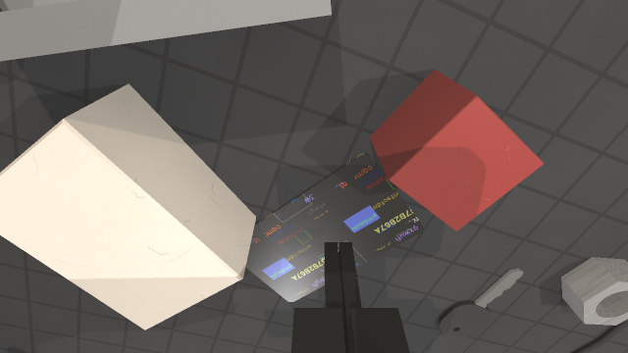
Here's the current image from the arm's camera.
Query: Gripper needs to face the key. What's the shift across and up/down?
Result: 3.3 inches right, then 2.3 inches down
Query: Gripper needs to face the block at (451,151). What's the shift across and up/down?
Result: 1.2 inches right, then 2.4 inches up
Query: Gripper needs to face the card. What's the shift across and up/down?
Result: 0.1 inches left, then 0.4 inches up
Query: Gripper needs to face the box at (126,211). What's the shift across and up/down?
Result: 2.8 inches left, then 1.7 inches up
